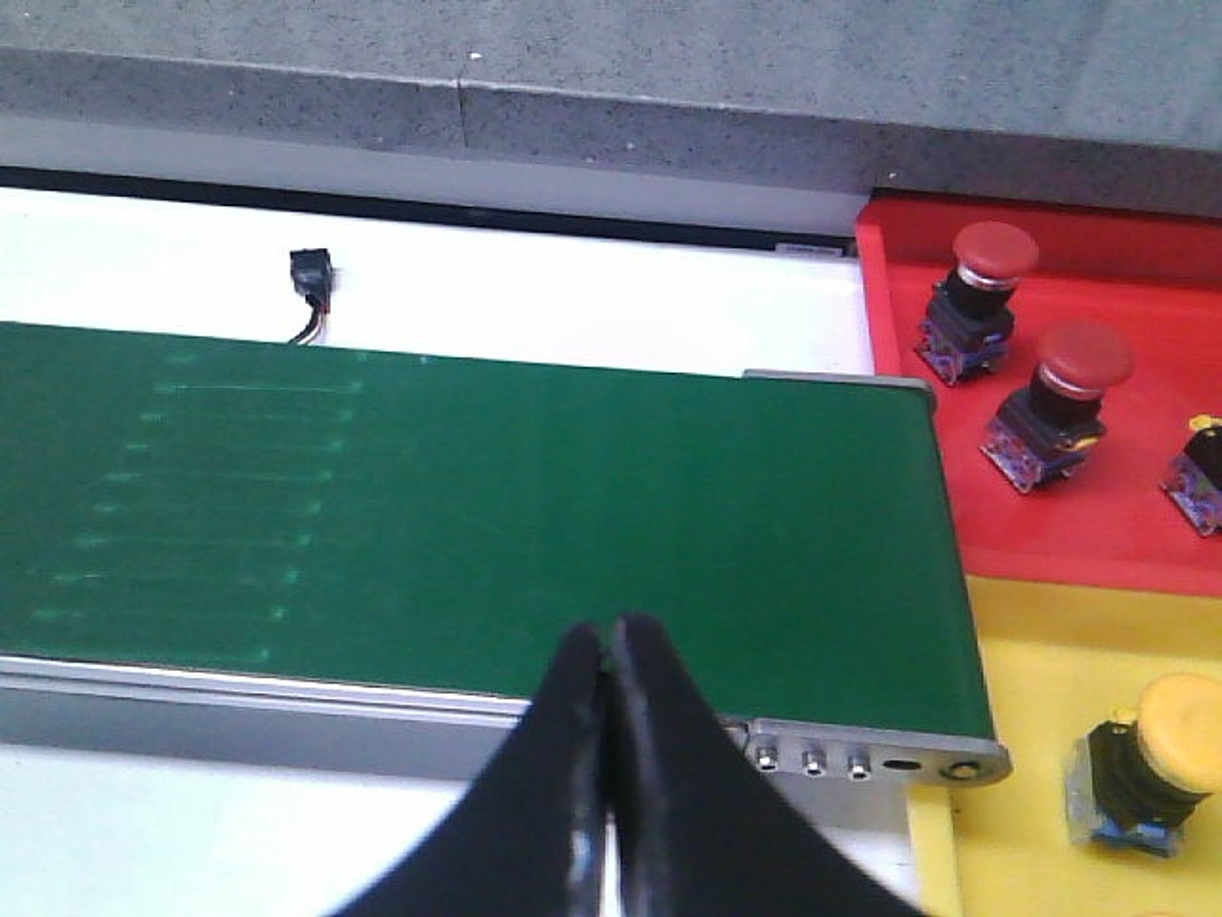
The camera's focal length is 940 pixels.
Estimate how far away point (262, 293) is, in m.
0.518
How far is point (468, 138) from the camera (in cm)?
50.5
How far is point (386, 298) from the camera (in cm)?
51.6
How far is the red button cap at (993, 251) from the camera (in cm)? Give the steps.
True span ≈ 3.6 cm
Endpoints: (955, 251), (1037, 251)
Span in pixels = 1037 − 955 = 82 px
Depth = focal length × true span / span in pixels = 940 × 3.6 / 82 = 41.3 cm
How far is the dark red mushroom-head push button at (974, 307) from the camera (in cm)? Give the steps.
True span ≈ 8.0 cm
Endpoints: (949, 382), (1002, 224)
Span in pixels = √((1002 − 949)² + (382 − 224)²) = 167 px
Depth = focal length × true span / span in pixels = 940 × 8.0 / 167 = 45.0 cm
